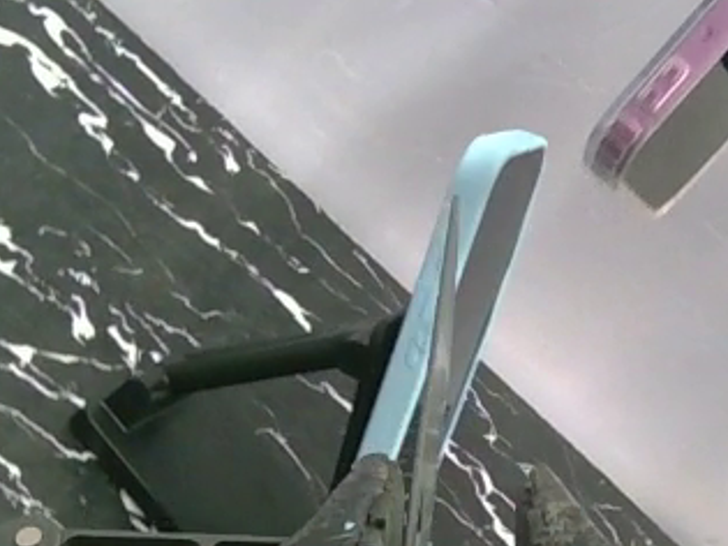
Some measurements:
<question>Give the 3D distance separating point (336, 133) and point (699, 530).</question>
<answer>around 38 centimetres</answer>
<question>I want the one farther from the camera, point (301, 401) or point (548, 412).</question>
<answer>point (548, 412)</answer>
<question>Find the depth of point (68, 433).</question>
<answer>around 36 centimetres</answer>
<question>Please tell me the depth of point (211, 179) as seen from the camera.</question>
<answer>around 54 centimetres</answer>
